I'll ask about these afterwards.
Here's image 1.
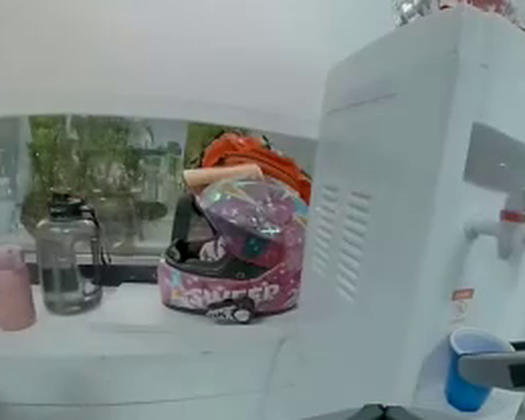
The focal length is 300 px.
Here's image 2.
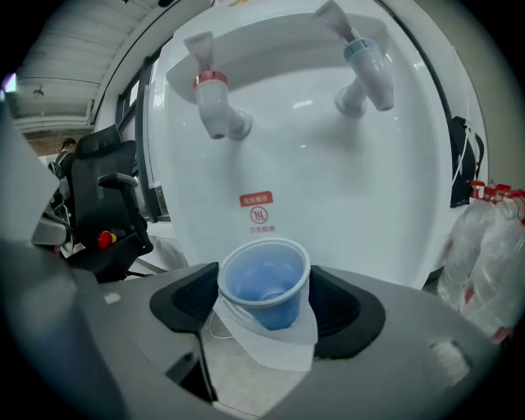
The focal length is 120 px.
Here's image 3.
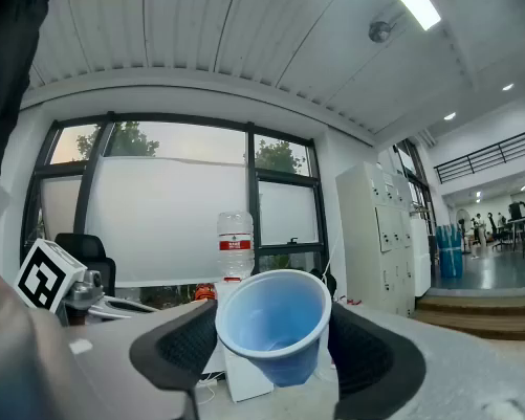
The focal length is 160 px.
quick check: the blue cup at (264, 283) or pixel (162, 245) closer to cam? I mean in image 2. The blue cup at (264, 283)
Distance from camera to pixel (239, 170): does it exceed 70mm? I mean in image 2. Yes
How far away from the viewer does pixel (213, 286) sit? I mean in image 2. 76mm
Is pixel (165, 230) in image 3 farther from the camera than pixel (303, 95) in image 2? Yes
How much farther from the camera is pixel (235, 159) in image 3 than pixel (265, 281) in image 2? 1600mm
